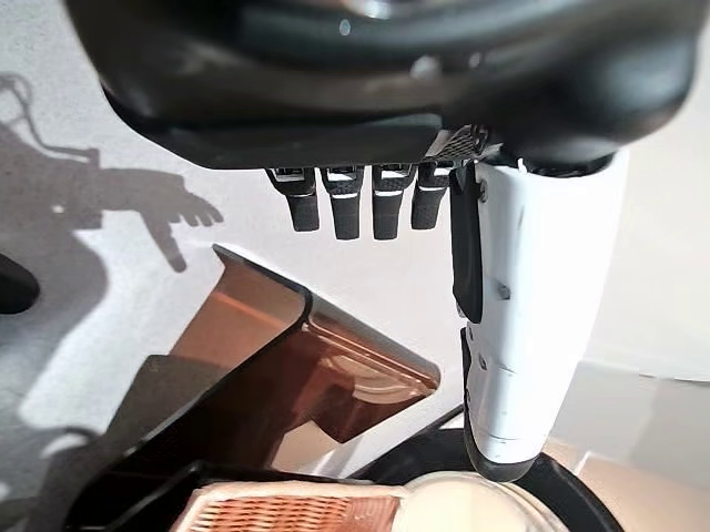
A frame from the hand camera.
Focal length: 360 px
The scene depth at pixel x=612, y=361 is 157 centimetres.
The scene depth at pixel x=176, y=294 is 58 centimetres.
Pixel x=194, y=252 is at a depth of 60 centimetres.
